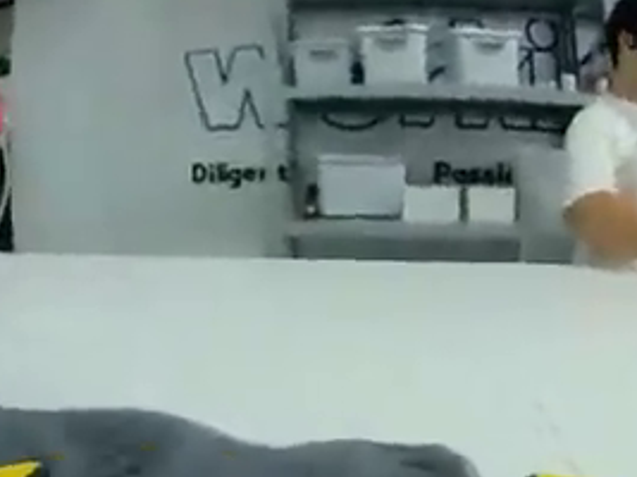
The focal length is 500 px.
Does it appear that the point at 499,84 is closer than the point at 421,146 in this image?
Yes

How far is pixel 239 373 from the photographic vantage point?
417 mm

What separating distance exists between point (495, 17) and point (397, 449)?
2.711 metres

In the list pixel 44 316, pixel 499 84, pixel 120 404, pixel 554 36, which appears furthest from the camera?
pixel 554 36

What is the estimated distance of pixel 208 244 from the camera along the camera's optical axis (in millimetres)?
2737

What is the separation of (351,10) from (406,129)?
27.35 inches

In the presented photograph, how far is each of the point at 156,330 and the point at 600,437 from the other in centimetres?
44.4

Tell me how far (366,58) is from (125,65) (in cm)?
145.0

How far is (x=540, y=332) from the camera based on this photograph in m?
0.517

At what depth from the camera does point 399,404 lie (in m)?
0.358

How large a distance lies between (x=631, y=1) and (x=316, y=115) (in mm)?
1819

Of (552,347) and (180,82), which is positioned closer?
(552,347)

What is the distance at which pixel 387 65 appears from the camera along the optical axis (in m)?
1.924

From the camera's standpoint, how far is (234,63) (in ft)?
8.535

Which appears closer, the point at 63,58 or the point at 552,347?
the point at 552,347

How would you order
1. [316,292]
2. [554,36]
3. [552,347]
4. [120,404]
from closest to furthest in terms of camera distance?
[120,404] → [552,347] → [316,292] → [554,36]

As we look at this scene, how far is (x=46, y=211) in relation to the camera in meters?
2.645

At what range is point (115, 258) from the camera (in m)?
1.005

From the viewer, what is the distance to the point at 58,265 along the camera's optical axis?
90.5 cm

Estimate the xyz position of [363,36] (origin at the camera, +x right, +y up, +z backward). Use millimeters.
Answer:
(193, 806, -1909)

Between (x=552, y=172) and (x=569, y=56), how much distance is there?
5.137 ft

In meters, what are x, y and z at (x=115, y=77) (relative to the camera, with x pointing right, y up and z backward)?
(-1.127, 0.921, -2.585)

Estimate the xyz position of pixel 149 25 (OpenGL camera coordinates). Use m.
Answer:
(-0.936, 1.223, -2.568)
